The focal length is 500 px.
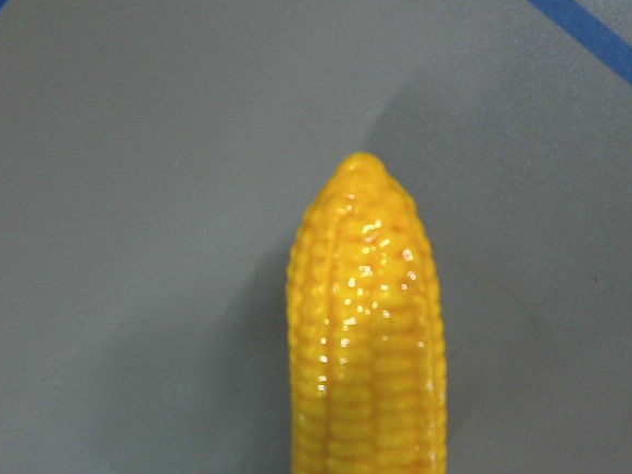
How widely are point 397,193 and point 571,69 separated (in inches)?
3.75

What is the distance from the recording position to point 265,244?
198 mm

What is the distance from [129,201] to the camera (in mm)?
204

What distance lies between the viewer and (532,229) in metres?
0.186

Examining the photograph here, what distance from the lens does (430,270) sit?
0.436 feet

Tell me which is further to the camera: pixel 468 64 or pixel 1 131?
pixel 1 131

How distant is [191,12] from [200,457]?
7.08 inches

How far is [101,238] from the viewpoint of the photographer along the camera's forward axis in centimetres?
20.7

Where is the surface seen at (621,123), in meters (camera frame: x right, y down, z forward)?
(0.110, -0.041, 0.180)

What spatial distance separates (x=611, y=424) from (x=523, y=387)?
0.035 meters

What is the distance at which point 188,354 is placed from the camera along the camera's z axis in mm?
206

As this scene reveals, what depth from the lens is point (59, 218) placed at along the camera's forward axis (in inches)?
8.20

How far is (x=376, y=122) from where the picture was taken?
18.9 centimetres

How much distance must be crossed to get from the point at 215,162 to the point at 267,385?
3.63 inches

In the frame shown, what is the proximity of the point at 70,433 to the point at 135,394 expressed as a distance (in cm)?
3.6

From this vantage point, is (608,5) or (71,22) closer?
(608,5)

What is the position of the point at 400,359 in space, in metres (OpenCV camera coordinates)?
(0.021, 0.030, 0.124)

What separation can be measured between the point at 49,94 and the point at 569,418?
0.242m

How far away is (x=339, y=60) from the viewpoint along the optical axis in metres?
0.189

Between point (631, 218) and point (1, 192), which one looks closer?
point (631, 218)

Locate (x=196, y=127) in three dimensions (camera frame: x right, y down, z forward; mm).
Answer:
(-47, -43, 198)
